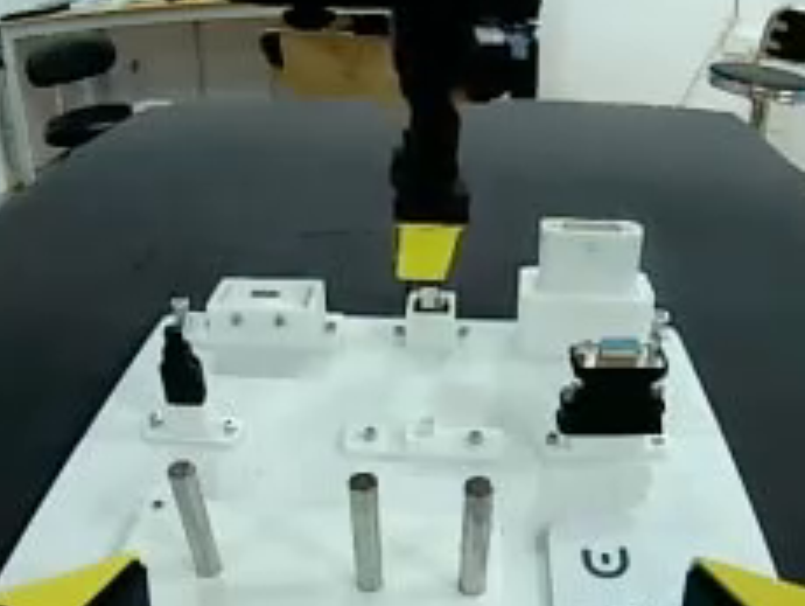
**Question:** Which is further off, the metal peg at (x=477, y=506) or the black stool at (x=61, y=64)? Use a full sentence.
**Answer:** As for the metal peg at (x=477, y=506) and the black stool at (x=61, y=64), the farther away is the black stool.

